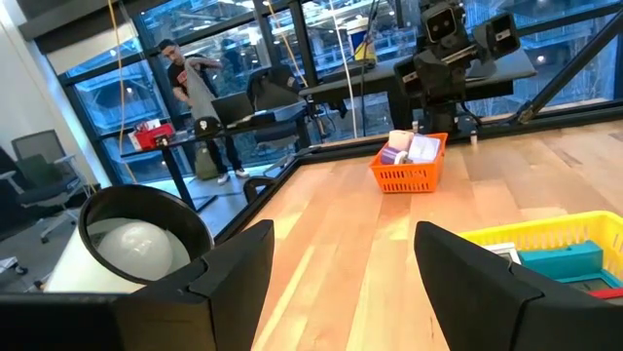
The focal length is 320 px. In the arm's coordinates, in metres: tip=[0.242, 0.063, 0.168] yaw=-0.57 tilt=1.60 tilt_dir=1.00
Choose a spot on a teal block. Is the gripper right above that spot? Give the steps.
Teal block: at (565, 262)
Going straight down, the gripper lands: below the image
Offset right in the image ≈ 0.180 m
Offset up in the image ≈ 0.139 m
Image right, in the arm's axes = (cos(yaw), sin(yaw)) = (cos(-0.57), sin(-0.57)) = (0.842, -0.540)
Image up, in the arm's axes = (-sin(yaw), cos(yaw)) = (0.540, 0.842)
Move = offset right * image right + offset up * image up = 0.180 * (0.842, -0.540) + 0.139 * (0.540, 0.842) = (0.227, 0.020) m
New position = tip + move = (0.242, 0.063) + (0.227, 0.020) = (0.469, 0.083) m
Length of the move = sqrt(0.227^2 + 0.020^2) = 0.228 m
Lined up (within 0.02 m)? 0.228 >= 0.02, so no
